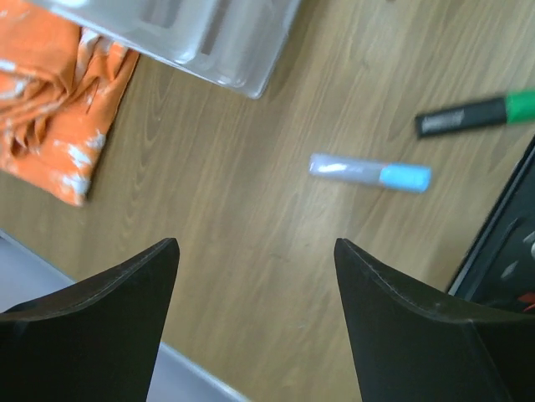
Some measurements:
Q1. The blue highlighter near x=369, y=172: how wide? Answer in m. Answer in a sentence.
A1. To fit around the blue highlighter near x=369, y=172, the fingers should spread 0.025 meters.

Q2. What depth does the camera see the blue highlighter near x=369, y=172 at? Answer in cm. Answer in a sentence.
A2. Seen from the camera, the blue highlighter near x=369, y=172 lies at a depth of 32.8 centimeters.

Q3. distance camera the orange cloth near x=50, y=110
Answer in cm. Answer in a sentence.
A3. The camera is separated from the orange cloth near x=50, y=110 by 42.8 centimeters.

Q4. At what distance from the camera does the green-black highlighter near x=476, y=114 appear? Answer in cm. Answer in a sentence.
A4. The green-black highlighter near x=476, y=114 appears at a camera distance of 28.3 centimeters.

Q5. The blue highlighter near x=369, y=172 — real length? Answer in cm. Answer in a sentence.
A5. Tip to tip, the blue highlighter near x=369, y=172 measures about 12.2 centimeters.

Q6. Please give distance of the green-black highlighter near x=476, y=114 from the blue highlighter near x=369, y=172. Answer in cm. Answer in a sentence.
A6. Measured point to point, the green-black highlighter near x=476, y=114 and the blue highlighter near x=369, y=172 are 10.3 centimeters apart.

